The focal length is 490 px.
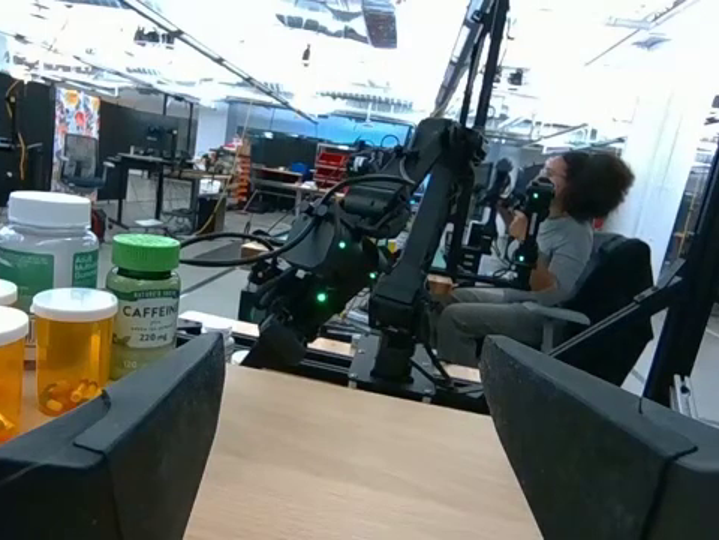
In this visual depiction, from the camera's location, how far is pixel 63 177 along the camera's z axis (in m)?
3.940

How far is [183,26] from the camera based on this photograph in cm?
432.0

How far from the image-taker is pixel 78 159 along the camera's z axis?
157.10 inches

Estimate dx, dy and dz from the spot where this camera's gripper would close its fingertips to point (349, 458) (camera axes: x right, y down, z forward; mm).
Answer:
(-7, 89, 170)

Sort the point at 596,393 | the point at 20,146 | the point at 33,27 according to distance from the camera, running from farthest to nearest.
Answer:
the point at 33,27
the point at 20,146
the point at 596,393

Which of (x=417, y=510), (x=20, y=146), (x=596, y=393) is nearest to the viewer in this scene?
(x=596, y=393)

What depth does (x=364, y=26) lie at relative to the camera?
14.164 ft

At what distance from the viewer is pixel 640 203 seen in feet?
12.737

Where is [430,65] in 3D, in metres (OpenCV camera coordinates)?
(0.625, -1.829, 4.397)

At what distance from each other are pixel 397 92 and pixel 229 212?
1.944m

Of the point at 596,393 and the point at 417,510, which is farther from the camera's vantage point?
the point at 417,510

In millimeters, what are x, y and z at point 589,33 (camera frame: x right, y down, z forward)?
(1826, -1886, 4015)

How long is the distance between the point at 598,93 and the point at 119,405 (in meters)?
4.762

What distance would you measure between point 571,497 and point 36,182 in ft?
13.741

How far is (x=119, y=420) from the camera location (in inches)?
2.48

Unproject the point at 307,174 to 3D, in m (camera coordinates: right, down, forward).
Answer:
(-0.504, -0.911, 4.628)

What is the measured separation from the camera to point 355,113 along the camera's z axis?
4564 mm

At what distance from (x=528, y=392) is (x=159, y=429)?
0.209 ft

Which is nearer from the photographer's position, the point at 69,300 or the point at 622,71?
the point at 69,300

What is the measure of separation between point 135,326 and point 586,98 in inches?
181.18

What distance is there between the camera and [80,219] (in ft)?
1.017

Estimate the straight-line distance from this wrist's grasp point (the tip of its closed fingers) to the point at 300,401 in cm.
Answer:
24.1

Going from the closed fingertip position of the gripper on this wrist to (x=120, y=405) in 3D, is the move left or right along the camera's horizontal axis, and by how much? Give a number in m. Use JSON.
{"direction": "left", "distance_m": 0.035}

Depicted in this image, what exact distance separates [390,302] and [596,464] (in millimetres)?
573

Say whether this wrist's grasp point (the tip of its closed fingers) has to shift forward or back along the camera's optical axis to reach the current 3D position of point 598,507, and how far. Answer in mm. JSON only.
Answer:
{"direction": "back", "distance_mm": 37}

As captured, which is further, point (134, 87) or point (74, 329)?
point (134, 87)

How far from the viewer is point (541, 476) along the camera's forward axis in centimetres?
8.7
